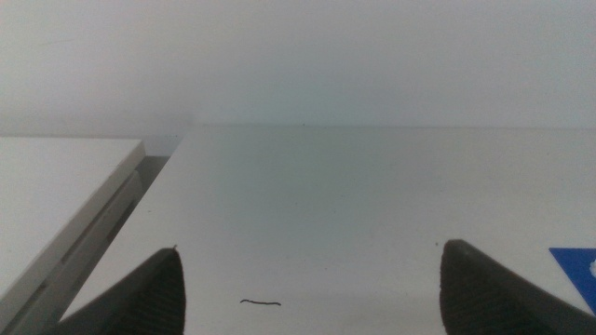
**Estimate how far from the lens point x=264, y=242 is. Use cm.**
Maybe 39.4 centimetres.

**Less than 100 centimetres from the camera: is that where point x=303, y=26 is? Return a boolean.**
true

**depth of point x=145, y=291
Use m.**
Depth: 0.094 metres.

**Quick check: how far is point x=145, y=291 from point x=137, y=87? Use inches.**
The distance is about 23.3 inches.

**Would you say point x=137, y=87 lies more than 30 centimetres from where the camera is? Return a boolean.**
true

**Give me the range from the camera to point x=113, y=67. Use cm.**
61.3 centimetres from the camera.

